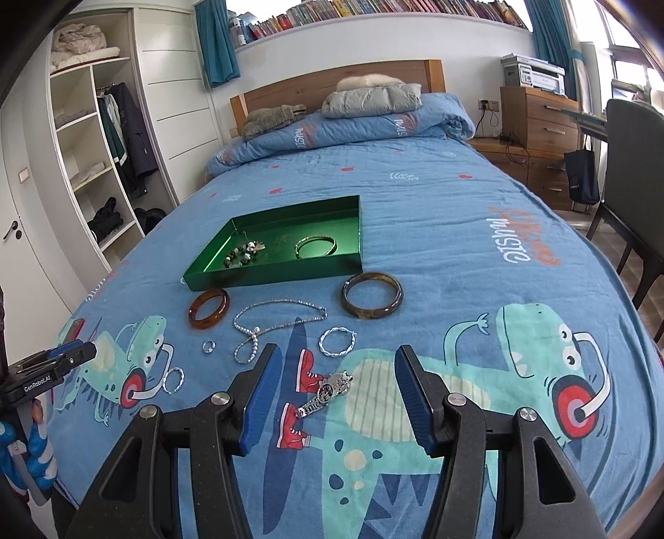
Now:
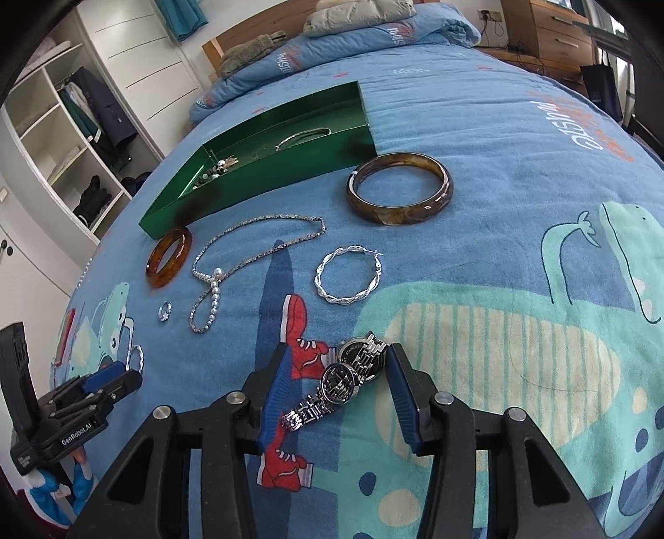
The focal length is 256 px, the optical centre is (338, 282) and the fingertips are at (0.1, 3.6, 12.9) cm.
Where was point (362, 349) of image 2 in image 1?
[339, 377]
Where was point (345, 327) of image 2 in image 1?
[333, 367]
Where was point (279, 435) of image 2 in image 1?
[293, 420]
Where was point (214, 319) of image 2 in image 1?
[254, 357]
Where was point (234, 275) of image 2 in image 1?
[268, 333]
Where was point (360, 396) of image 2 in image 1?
[336, 400]
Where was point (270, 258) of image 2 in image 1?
[293, 327]
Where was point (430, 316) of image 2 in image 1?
[377, 365]
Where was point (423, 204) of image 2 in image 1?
[383, 308]
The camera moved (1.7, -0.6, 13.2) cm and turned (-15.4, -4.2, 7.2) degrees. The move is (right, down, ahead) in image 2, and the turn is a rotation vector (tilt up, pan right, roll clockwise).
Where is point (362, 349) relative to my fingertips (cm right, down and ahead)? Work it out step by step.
In image 1: (339, 377)
Lens distortion: too large to triangulate
Depth by eye ≈ 11.8 cm
Right of the camera = (x − centre x) × depth / focal length = (362 − 338) × 11.8 / 256 = 1.1 cm
Down from the camera = (y − centre y) × depth / focal length = (349 − 282) × 11.8 / 256 = 3.1 cm
From the fingertips = (right, down, depth) − fingertips = (1.1, 3.1, 11.8) − (0.1, 3.6, 12.9) = (1.0, -0.5, -1.1) cm
If I closed now, would that point be between the fingertips? yes
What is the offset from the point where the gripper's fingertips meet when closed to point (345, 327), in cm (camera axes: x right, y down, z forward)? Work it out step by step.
In image 1: (333, 367)
Lens distortion: too large to triangulate
Depth by eye ≈ 13.0 cm
Right of the camera = (x − centre x) × depth / focal length = (345 − 338) × 13.0 / 256 = 0.4 cm
Down from the camera = (y − centre y) × depth / focal length = (327 − 282) × 13.0 / 256 = 2.3 cm
From the fingertips = (right, down, depth) − fingertips = (0.4, 2.3, 13.0) − (0.1, 3.6, 12.9) = (0.3, -1.3, 0.1) cm
If I closed now, would that point be between the fingertips? maybe
